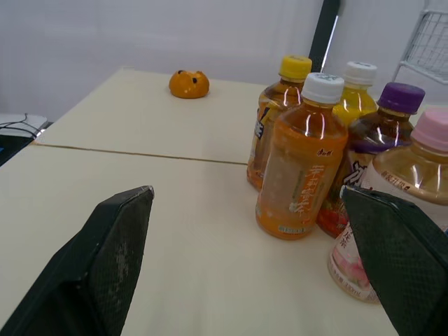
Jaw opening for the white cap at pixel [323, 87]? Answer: It's about 29 millimetres across.
